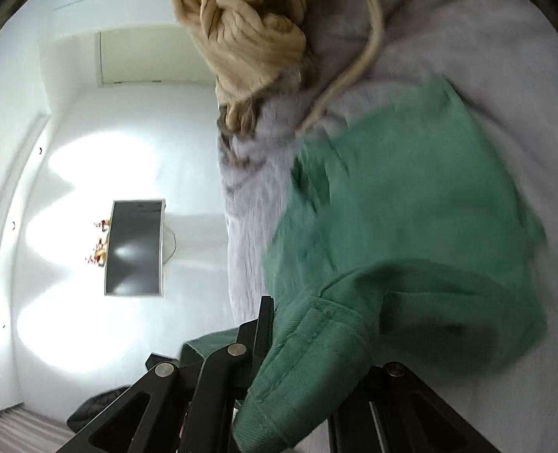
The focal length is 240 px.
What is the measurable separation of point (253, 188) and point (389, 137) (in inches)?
18.62

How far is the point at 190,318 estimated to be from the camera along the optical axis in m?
1.439

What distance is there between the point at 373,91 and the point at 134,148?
206.6 cm

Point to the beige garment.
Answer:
(245, 34)

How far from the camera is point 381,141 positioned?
25.1 cm

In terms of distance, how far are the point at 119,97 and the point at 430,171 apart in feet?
9.224

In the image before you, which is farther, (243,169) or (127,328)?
(127,328)

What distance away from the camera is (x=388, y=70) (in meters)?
0.239

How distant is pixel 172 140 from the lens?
6.208 feet

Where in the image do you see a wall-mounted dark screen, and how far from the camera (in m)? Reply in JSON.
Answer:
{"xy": [135, 248], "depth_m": 1.409}

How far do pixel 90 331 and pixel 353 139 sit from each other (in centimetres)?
176.4

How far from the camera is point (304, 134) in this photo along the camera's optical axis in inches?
17.08

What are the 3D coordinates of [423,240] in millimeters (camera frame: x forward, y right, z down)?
(200, 142, 11)

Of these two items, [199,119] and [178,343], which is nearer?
[178,343]

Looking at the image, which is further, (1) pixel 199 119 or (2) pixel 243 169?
(1) pixel 199 119

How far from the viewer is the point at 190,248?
5.400ft

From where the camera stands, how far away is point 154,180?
1694 mm

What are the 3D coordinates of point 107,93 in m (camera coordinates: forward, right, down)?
(1.764, -1.892, -1.521)

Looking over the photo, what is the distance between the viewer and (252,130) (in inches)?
21.51
